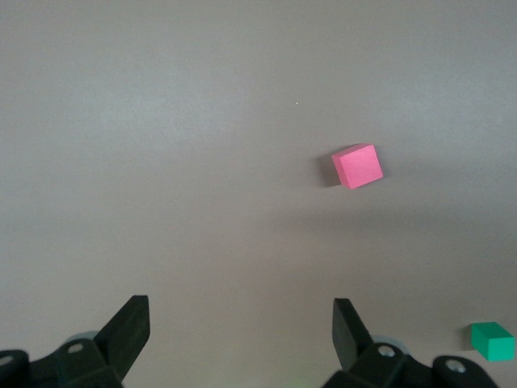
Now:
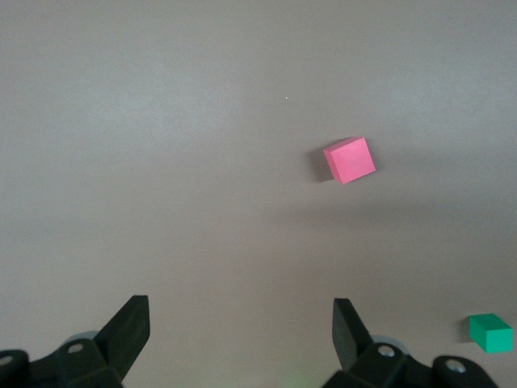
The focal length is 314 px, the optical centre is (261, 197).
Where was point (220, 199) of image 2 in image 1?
[229, 201]
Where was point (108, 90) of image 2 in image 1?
[122, 91]
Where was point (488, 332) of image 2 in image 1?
[490, 340]
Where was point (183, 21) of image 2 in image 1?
[198, 25]
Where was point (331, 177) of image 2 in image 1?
[339, 182]
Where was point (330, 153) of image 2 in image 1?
[339, 158]
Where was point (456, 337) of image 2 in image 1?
[458, 345]
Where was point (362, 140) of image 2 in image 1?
[370, 146]
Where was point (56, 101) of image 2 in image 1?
[69, 100]
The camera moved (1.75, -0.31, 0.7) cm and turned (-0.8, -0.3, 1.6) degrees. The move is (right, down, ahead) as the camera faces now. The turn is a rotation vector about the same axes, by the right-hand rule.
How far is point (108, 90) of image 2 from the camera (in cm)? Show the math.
In image 1: (122, 91)
Lens distortion: small
Without the rotation = (122, 91) rotated by (0.8, 0.3, -1.6) degrees = (120, 90)
Parallax in x = 120 - 108 = 12 px
Pixels from centre = 120 - 261 = -141 px
Depth = (focal length · move right - pixels from centre · move ahead) / parallax = (314 · 1.75 - (-141) · 0.7) / 12 = (549.5 - (-98.7)) / 12 = 648.2 / 12 = 54.0 cm
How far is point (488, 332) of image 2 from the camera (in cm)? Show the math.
In image 1: (490, 340)
Lens distortion: small
Without the rotation = (490, 340) rotated by (0.8, 0.3, -1.6) degrees = (495, 329)
Parallax in x = 495 - 488 = 7 px, too small to triangulate
Depth ≈ 59.0 cm
